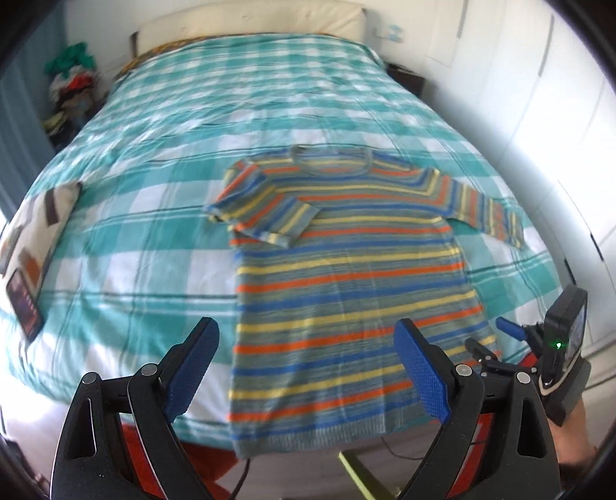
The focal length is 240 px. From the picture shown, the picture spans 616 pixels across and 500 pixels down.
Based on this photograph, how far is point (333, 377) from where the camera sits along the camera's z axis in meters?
0.24

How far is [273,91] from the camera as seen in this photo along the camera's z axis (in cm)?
74.5

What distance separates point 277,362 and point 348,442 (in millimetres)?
130

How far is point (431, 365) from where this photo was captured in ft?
0.23

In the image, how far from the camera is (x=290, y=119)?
0.56 metres

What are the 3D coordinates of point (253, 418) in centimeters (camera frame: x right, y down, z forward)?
(-5.5, 17.8, 21.0)

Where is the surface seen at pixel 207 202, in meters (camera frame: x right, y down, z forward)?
(-0.172, -0.093, 0.391)

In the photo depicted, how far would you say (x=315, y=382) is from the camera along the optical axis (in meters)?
0.24

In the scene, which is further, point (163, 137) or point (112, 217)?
point (163, 137)

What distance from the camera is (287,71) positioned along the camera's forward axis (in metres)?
0.90

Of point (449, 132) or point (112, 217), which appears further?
point (449, 132)

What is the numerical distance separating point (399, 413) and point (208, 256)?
330 millimetres

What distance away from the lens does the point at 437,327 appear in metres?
0.28

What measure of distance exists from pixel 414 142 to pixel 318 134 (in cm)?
26.3

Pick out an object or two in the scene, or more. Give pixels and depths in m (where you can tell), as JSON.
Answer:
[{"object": "striped sweater", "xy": [347, 300], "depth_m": 0.294}, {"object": "bed", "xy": [162, 246], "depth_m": 0.330}, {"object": "patterned pillow", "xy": [46, 215]}, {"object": "dark phone", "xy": [24, 308]}]

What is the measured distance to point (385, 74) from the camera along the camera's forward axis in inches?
39.18

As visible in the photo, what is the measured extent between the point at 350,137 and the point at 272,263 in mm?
386

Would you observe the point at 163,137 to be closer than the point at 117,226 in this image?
No
